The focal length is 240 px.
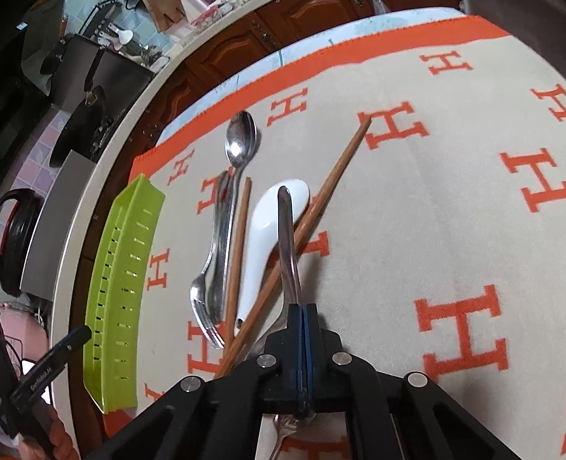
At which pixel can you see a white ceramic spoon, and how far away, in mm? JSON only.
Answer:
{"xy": [269, 227], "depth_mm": 154}

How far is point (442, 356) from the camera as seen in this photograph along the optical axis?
0.085 m

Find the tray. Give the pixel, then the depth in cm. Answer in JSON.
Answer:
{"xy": [118, 278], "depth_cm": 22.4}

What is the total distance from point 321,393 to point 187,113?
0.538 metres

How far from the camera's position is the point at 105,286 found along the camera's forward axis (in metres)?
0.288

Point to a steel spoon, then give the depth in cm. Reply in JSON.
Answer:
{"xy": [241, 136], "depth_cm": 22.2}

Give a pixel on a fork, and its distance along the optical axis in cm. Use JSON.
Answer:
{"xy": [200, 303], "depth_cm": 17.6}

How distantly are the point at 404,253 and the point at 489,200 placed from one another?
62 millimetres

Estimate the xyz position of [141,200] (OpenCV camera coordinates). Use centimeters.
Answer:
(-18.0, -4.1, 26.9)

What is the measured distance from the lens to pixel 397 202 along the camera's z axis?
131 millimetres

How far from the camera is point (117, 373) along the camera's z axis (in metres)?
0.184

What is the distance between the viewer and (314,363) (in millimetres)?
69

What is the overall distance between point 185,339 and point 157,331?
2.08 inches

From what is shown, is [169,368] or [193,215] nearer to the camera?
[169,368]

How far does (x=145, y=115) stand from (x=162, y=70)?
0.763ft

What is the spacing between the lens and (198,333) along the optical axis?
0.174 m

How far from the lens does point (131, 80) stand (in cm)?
69.3

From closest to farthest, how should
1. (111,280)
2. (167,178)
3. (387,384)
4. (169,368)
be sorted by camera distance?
(387,384), (169,368), (111,280), (167,178)

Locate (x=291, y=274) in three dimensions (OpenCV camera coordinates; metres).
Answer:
(0.004, 0.023, 0.125)

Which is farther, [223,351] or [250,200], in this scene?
[250,200]

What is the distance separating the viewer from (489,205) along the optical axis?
3.87 inches
